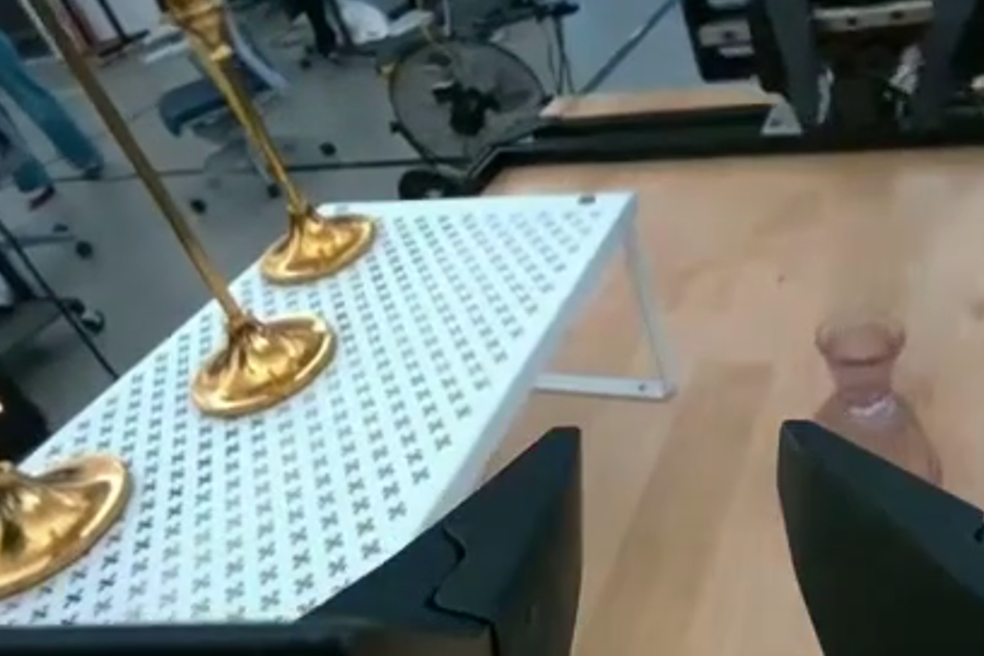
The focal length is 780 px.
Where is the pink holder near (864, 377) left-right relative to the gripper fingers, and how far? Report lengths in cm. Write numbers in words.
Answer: ten centimetres to the right
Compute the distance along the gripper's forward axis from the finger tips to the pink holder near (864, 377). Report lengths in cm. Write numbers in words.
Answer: twenty-one centimetres
